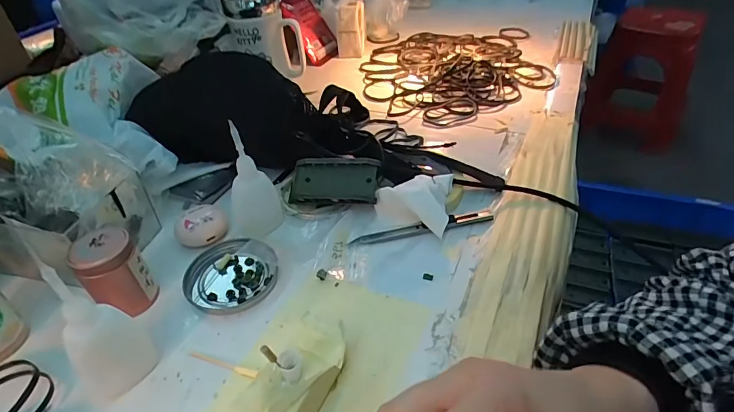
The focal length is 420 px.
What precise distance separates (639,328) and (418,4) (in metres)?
0.890

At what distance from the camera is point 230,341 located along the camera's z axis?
0.323 meters

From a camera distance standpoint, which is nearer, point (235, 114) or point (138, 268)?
point (138, 268)

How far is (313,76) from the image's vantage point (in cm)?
68.8

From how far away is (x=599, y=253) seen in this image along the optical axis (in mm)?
743

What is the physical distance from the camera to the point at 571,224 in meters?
0.409

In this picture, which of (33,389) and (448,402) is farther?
(33,389)

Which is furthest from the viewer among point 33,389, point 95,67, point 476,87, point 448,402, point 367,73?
point 367,73

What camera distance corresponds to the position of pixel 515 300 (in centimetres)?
33.2

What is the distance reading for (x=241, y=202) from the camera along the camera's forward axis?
390 mm

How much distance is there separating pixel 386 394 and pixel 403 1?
720mm

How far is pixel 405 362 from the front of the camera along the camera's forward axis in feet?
0.994

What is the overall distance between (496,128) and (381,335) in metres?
0.332

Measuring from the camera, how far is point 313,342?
279 mm

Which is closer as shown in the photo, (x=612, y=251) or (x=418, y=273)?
(x=418, y=273)

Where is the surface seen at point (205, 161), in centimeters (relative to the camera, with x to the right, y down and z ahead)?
(-19.0, -5.2, 49.8)

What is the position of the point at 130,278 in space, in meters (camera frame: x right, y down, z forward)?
(-0.184, 0.056, 0.330)

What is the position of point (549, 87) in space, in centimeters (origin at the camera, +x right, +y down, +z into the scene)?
(26.7, -17.4, 61.9)

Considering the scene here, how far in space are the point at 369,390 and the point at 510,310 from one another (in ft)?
0.405

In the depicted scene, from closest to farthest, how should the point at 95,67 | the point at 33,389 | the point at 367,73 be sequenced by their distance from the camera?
the point at 33,389
the point at 95,67
the point at 367,73

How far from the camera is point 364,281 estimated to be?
0.358 m

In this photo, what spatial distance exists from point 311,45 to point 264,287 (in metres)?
0.539

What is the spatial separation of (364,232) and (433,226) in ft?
0.216
